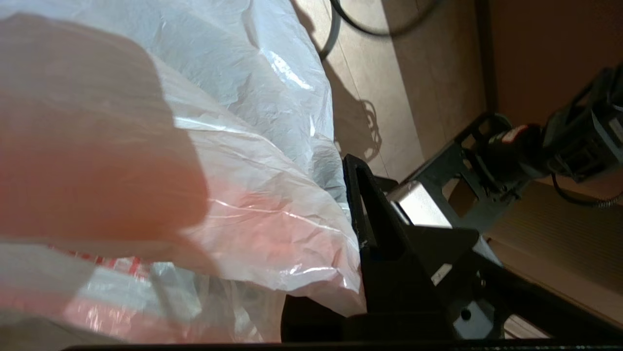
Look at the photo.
Work out how far the spot at (348, 28) is from the camera's viewpoint. Measure in millimetres. No need to be exact.
839
Tell me how far into the scene the spot at (469, 94) sits, measured from the camera. Measure in millimetres. No need to be exact.
1132
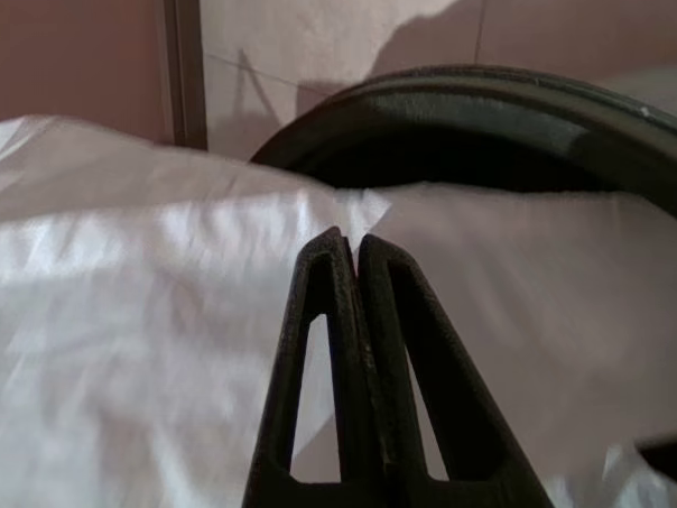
Work out how far the spot at (461, 18) is from the camera's viewpoint. Measure in millimetres. No need to be exact.
463
Tell me how far into the scene the spot at (516, 54) sits, measured from the camera. Measure in millimetres. No need to be exact.
441
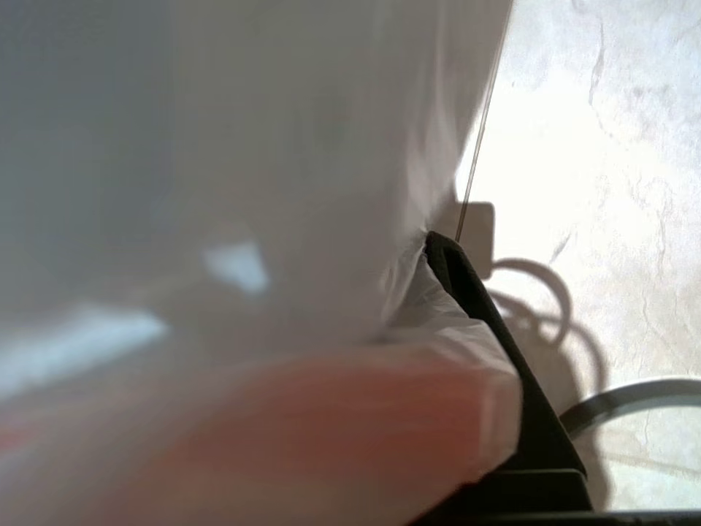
Work out how far the spot at (583, 335) is from the camera's viewpoint. Measure in millimetres. No need to be exact.
329
Tell me how far into the scene the spot at (428, 197) sits, measured from the camera. Measure in millimetres. No need to be exact.
316
